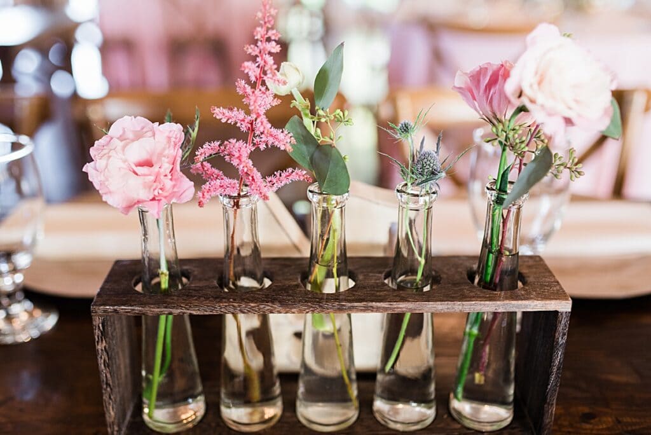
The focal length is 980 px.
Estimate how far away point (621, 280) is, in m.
0.777
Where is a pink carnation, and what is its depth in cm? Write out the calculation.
Location: (139, 166)
Endpoints: (91, 147), (194, 188)
Apparent size = sqrt((194 - 91)**2 + (188 - 147)**2) = 111 px
Physical size ~ 6.0 cm
Depth = focal length * physical size / apparent size = 980 * 6.0 / 111 = 53.0 cm
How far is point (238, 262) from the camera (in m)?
0.603
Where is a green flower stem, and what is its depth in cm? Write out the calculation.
Location: (486, 278)
Endpoints: (458, 400), (505, 145)
Apparent size = sqrt((505 - 458)**2 + (400 - 145)**2) = 259 px
Physical size ~ 16.2 cm
Depth = focal length * physical size / apparent size = 980 * 16.2 / 259 = 61.3 cm
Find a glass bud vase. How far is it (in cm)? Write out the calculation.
Location: (408, 327)
Endpoints: (402, 429), (416, 187)
Apparent size = sqrt((416 - 402)**2 + (429 - 187)**2) = 242 px
Physical size ~ 15.2 cm
Depth = focal length * physical size / apparent size = 980 * 15.2 / 242 = 61.6 cm
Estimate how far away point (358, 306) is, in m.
0.586
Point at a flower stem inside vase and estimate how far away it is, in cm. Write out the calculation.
Location: (411, 284)
Endpoints: (388, 372), (410, 186)
Apparent size = sqrt((410 - 388)**2 + (372 - 186)**2) = 187 px
Physical size ~ 11.7 cm
Depth = focal length * physical size / apparent size = 980 * 11.7 / 187 = 61.3 cm
